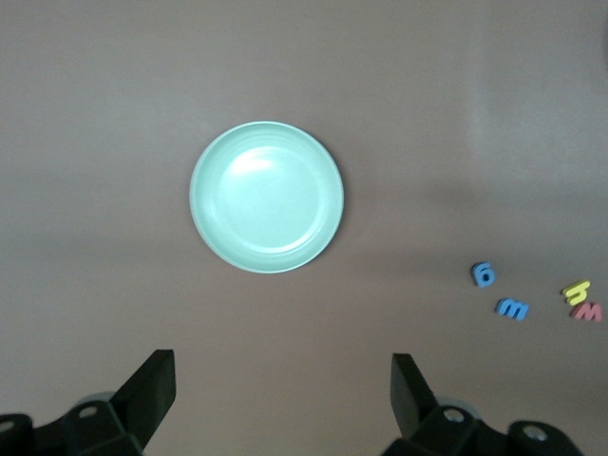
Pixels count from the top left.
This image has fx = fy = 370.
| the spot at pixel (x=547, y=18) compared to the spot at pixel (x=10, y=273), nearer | The spot at pixel (x=547, y=18). |
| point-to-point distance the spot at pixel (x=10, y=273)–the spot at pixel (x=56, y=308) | 8.4 centimeters. |
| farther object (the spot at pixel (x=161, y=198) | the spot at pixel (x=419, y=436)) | The spot at pixel (x=161, y=198). |
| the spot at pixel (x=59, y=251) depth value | 53.8 centimeters. |
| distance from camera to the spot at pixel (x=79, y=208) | 52.4 centimeters. |
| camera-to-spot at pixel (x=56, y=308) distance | 55.5 centimeters. |
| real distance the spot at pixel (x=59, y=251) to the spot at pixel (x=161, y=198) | 17.8 centimeters. |
